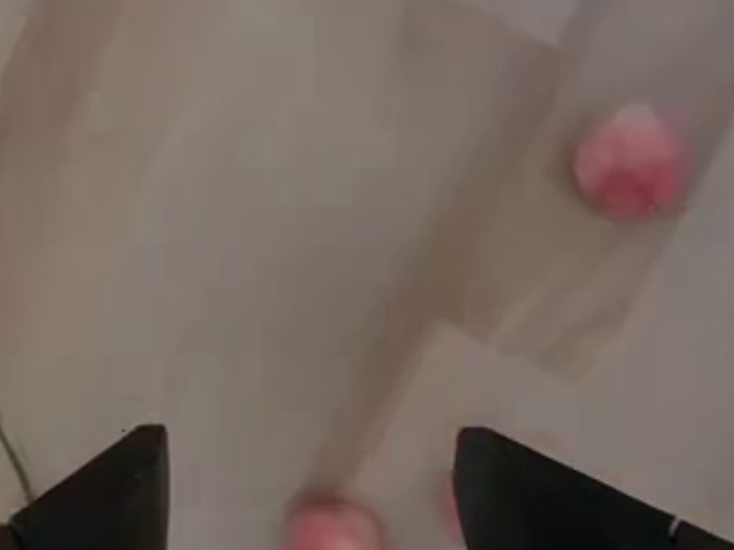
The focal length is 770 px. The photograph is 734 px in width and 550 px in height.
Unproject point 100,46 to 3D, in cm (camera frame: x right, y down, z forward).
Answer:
(-7.4, -6.4, 20.9)

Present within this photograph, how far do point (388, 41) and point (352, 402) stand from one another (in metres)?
0.100

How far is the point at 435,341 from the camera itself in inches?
8.74

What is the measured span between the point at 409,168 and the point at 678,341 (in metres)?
0.089

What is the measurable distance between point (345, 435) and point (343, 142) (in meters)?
0.083

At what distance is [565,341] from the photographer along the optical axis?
0.739 feet

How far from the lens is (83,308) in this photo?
8.35 inches

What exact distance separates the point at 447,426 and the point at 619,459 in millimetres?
50

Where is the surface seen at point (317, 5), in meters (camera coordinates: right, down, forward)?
(-0.014, -0.073, 0.215)

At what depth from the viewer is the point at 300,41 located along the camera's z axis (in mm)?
215

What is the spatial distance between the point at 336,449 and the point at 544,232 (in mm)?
84

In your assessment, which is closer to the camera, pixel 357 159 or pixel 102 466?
pixel 102 466

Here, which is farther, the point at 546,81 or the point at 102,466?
the point at 546,81

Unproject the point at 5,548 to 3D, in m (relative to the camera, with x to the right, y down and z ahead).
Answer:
(-0.032, 0.025, 0.063)

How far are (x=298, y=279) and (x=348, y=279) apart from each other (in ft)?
0.046

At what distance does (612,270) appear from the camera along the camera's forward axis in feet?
0.740

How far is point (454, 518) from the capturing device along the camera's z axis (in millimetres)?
225

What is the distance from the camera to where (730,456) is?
23.1cm

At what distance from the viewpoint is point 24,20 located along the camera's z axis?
0.679 ft

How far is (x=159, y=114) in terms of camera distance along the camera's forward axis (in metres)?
0.212

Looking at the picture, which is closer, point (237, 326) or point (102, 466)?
point (102, 466)
